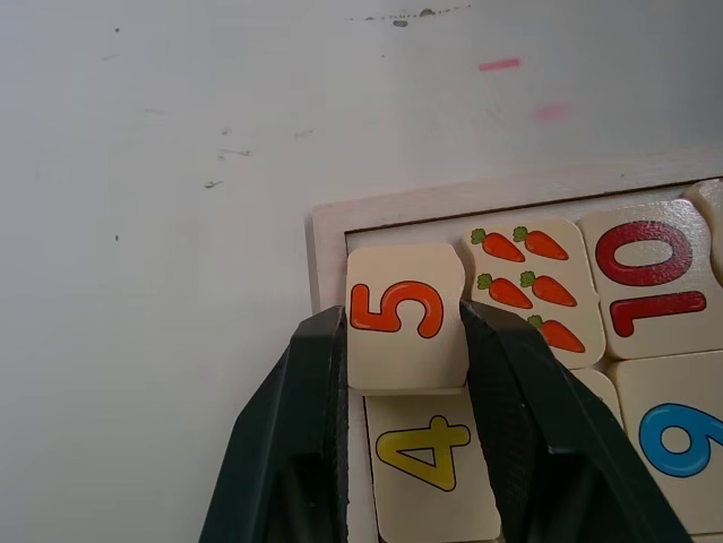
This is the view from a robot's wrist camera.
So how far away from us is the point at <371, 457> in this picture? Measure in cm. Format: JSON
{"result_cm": 10.2}
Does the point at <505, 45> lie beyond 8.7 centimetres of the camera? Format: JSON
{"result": true}
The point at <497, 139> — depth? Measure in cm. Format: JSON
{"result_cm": 11.8}
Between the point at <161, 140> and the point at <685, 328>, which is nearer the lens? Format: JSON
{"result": "point at <685, 328>"}
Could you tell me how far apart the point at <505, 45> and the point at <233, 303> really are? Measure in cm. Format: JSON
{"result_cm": 10.4}
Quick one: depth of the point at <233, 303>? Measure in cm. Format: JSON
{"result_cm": 11.7}
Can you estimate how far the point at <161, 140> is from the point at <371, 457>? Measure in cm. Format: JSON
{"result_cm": 10.6}
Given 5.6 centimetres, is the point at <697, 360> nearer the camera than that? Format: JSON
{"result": false}
